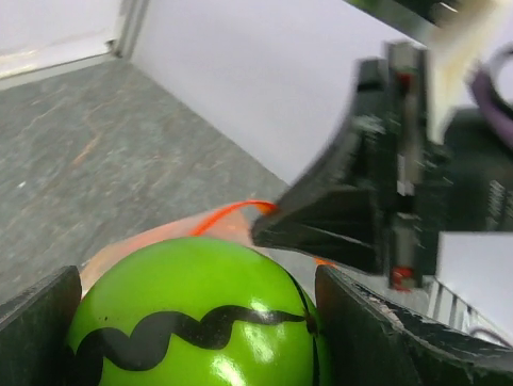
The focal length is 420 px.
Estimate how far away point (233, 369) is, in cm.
9.3
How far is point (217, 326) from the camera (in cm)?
9.8
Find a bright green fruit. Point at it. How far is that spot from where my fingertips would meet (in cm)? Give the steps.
Where the fingertips would meet: at (196, 274), depth ≈ 14.9 cm
Bright green fruit: at (198, 363), depth ≈ 9.4 cm
Ahead = object depth - fingertip depth = 9.4 - 14.9 = -5.5 cm
Right of the fingertips ≈ 0.1 cm
Down from the fingertips ≈ 1.3 cm
Total distance = √(ahead² + right² + down²) = √((-5.5)² + 0.1² + 1.3²) = 5.7 cm
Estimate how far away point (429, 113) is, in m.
0.166
